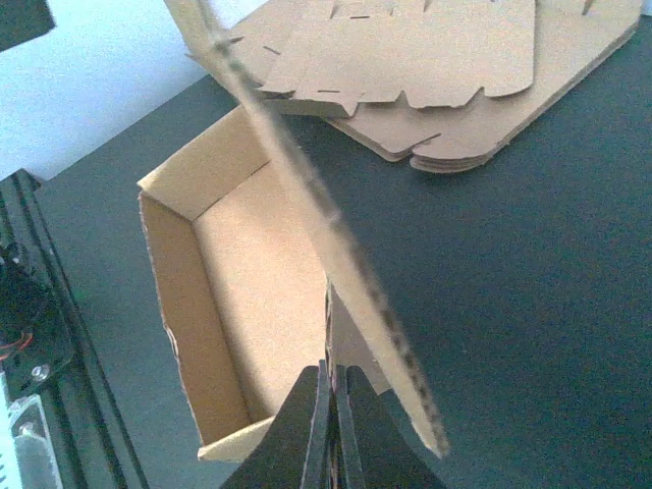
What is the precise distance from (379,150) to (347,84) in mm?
127

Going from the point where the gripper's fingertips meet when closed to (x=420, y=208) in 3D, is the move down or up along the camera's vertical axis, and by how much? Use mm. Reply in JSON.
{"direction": "up", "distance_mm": 70}

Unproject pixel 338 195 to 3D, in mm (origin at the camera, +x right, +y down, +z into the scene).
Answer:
(18, -54, 428)

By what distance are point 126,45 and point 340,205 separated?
473mm

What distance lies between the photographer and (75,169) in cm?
59.4

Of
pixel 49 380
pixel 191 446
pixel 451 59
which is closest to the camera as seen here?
pixel 191 446

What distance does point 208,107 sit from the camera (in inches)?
23.35

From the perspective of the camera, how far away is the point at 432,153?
1.306 ft

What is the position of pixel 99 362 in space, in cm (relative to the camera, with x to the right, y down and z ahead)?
(-21.8, 11.4, 38.8)

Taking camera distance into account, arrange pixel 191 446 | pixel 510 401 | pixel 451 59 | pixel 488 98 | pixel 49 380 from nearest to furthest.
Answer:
pixel 510 401
pixel 191 446
pixel 49 380
pixel 488 98
pixel 451 59

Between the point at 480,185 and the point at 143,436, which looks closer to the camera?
the point at 143,436

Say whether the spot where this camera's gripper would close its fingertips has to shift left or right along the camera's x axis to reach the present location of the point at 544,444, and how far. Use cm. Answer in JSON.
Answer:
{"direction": "right", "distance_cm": 14.4}

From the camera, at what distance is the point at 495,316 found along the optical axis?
1.030 ft

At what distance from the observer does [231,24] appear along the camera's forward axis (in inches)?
27.83

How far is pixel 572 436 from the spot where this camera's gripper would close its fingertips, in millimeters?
246

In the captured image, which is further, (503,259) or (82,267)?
(82,267)

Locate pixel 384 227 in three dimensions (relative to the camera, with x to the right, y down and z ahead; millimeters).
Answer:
(61, -18, 389)

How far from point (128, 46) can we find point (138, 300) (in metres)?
0.441

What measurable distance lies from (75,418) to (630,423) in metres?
0.436

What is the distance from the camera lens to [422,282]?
34.7cm

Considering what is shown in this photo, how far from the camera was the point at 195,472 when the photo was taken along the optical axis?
0.307 m

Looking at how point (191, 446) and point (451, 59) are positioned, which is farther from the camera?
point (451, 59)

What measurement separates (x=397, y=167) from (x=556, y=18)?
289 millimetres

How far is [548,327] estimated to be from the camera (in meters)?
0.299

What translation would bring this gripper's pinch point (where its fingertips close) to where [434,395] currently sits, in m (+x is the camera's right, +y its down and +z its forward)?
(0.081, 0.078, 0.198)

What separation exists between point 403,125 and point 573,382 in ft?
0.979

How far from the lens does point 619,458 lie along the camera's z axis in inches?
9.68
